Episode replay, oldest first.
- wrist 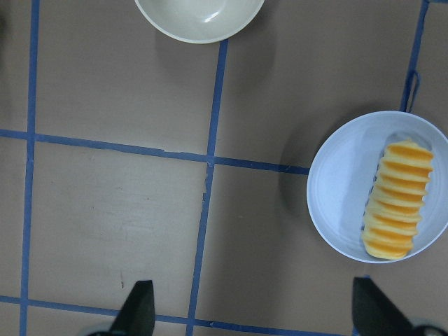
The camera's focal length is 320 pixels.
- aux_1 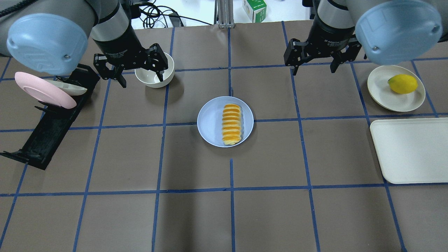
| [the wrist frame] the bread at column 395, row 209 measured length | 153 millimeters |
